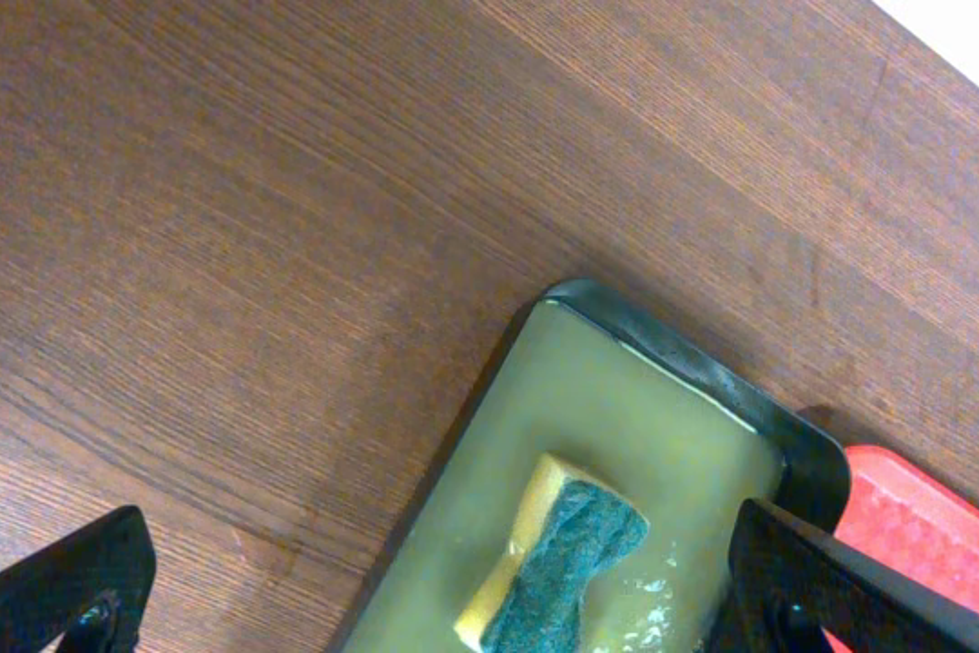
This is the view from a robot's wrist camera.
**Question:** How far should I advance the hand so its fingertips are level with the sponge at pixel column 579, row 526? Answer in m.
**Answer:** That'd be 0.132 metres.

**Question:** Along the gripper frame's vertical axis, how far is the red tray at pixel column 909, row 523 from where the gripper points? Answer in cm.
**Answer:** Go 18.0 centimetres down.

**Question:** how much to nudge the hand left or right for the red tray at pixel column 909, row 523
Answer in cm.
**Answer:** From here, 27.1 centimetres to the right.

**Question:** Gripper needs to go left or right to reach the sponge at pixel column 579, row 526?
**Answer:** My answer: right.

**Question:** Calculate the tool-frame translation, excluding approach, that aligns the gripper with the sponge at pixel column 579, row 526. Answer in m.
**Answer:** Move the gripper 0.062 metres to the right and 0.129 metres down.

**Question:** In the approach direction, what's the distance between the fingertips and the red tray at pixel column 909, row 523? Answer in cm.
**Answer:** 18.5 centimetres forward.

